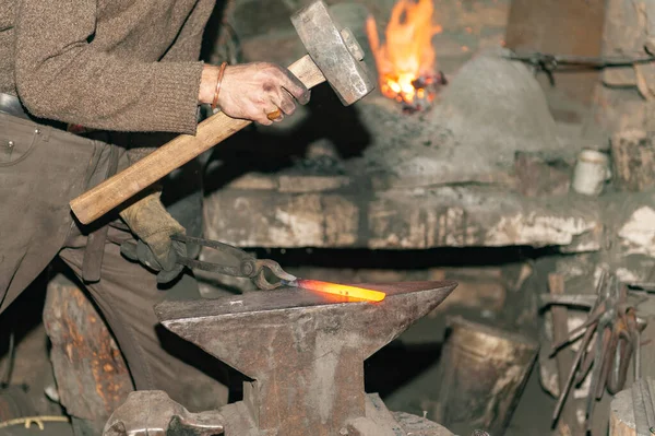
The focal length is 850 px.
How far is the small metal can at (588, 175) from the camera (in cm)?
410.5
